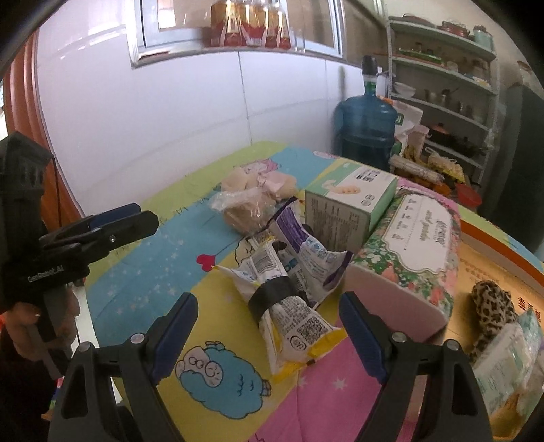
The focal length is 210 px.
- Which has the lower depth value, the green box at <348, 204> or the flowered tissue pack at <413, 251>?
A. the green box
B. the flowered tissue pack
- B
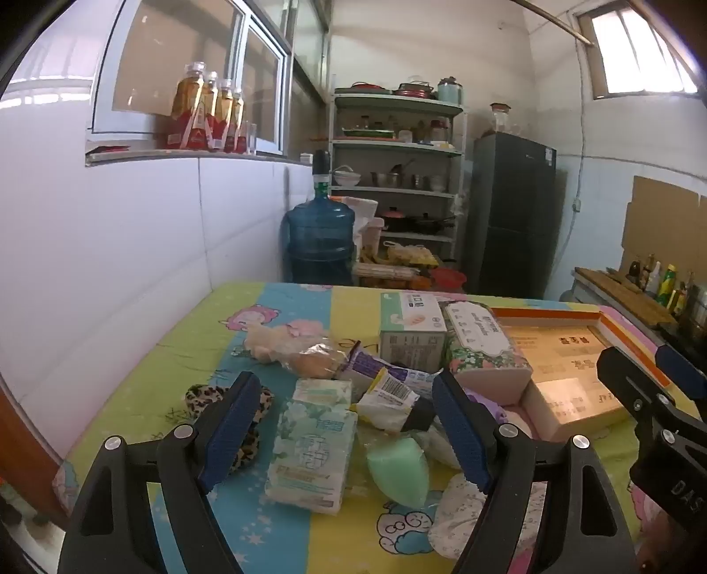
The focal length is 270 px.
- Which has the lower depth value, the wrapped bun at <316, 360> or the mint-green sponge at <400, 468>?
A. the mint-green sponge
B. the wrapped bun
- A
